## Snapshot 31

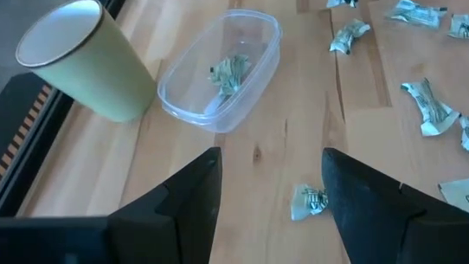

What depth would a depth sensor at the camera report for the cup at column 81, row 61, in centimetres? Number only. 25.8
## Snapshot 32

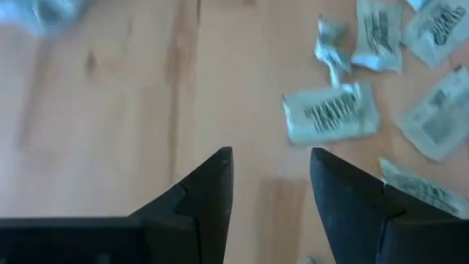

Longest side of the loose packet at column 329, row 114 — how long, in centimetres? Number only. 5.9
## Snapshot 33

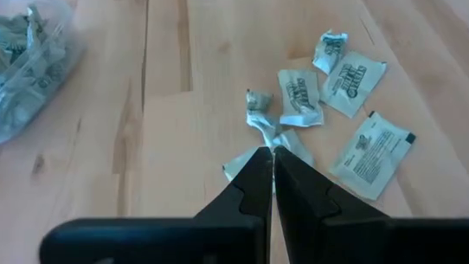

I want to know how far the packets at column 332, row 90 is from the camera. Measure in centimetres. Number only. 22.5
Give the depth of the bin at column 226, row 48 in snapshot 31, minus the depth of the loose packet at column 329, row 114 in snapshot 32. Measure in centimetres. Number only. 17.8
